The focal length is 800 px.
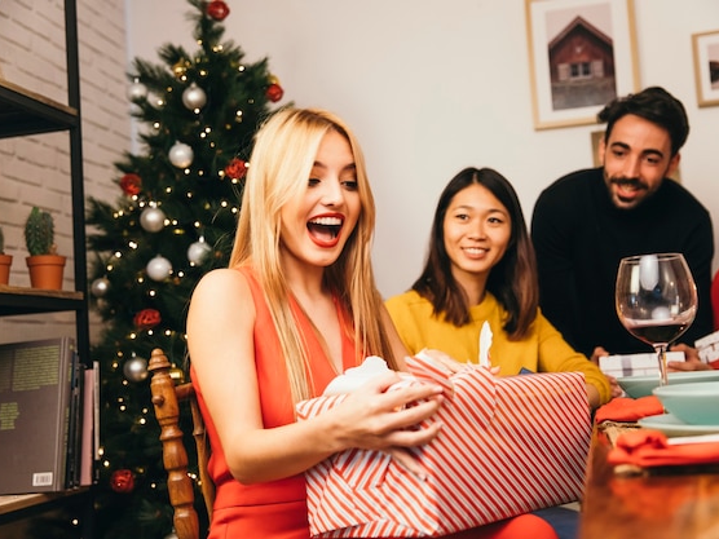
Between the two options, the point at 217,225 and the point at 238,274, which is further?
the point at 217,225

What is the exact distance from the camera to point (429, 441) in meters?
1.01

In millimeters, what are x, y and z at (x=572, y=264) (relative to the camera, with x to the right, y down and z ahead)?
(775, -19, 2912)

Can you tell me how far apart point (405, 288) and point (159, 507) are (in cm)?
143

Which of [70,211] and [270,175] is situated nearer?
[270,175]

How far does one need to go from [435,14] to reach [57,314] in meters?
2.06

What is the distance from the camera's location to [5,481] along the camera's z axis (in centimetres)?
223

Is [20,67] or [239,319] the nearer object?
[239,319]

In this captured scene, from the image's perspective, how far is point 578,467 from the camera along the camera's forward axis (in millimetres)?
1231

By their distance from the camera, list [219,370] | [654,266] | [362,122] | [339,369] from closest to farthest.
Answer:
[654,266]
[219,370]
[339,369]
[362,122]

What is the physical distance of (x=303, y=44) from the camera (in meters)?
3.71

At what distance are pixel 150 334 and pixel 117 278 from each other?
0.80ft

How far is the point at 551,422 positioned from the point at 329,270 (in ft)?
2.13

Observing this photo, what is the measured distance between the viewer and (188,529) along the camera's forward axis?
1.42 meters

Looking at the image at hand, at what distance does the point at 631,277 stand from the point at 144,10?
3.40 metres

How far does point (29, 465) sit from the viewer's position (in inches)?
88.0

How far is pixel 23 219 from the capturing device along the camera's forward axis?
299 centimetres

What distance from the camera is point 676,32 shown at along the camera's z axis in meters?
3.33

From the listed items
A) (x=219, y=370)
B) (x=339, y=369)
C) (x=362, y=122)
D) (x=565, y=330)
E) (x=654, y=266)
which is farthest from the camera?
(x=362, y=122)

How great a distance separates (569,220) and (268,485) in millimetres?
1922

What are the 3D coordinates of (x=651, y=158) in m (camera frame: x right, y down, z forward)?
(1.03, -0.39, 2.82)

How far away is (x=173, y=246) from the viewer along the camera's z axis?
2.91m

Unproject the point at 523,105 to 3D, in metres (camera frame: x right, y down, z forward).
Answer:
(0.71, -0.72, 3.49)
